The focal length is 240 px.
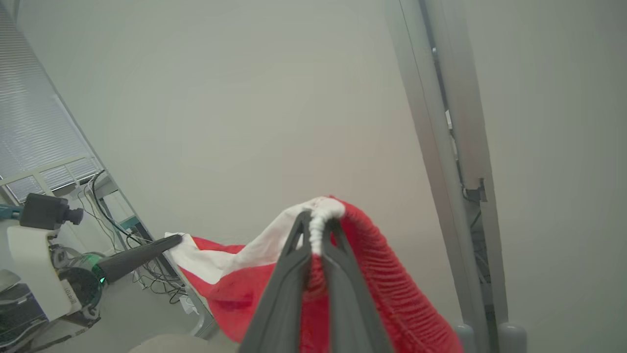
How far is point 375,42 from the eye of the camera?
0.885 feet

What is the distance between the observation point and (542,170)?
0.247 m

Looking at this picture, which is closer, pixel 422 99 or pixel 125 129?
pixel 422 99

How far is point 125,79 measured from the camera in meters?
0.521

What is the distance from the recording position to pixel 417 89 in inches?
10.81

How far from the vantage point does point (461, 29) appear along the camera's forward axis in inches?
9.20

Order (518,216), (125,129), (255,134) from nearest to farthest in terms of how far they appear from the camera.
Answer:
(518,216)
(255,134)
(125,129)

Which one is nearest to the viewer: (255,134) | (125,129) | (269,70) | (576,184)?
(576,184)

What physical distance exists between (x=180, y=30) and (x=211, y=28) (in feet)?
0.238

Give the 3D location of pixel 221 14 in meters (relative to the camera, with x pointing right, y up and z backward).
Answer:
(-0.132, 0.232, -0.342)

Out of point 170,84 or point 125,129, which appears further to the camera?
point 125,129

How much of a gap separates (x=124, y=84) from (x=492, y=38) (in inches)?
26.47

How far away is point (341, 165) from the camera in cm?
35.6

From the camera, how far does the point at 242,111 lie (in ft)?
1.325

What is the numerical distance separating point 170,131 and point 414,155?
499mm

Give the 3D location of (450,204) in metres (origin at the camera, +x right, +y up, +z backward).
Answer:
(0.179, -0.038, -0.312)

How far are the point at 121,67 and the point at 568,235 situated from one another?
2.626 feet

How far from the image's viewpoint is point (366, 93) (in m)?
0.298

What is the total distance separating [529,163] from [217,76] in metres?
0.442

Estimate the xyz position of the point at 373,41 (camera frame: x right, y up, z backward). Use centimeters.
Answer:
(6.8, 15.1, -27.0)

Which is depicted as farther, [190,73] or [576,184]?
[190,73]

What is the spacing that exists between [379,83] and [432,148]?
0.333 feet

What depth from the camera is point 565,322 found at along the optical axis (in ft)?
0.961
